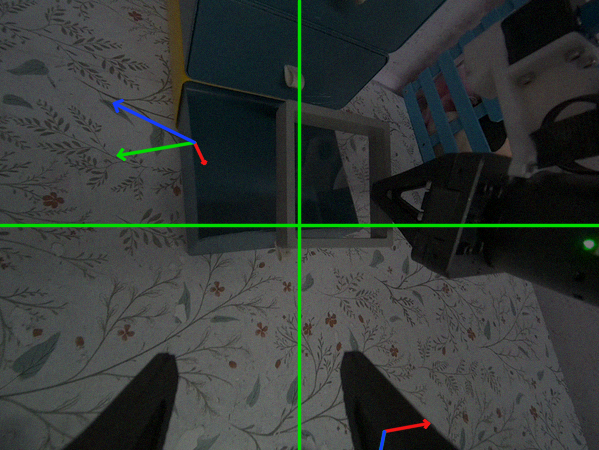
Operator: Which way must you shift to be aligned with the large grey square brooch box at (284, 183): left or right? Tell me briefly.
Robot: My answer: right.
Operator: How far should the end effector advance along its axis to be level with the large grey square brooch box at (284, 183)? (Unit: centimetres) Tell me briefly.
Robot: 12.3 cm in the pointing direction.
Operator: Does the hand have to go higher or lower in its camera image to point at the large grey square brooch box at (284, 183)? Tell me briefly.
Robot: Should be up.
